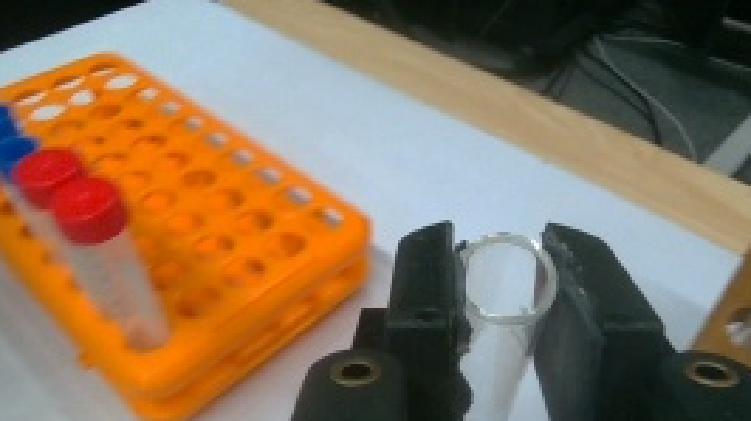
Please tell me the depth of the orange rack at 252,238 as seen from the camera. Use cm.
27.5
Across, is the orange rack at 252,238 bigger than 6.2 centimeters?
Yes
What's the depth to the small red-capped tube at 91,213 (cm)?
17.9
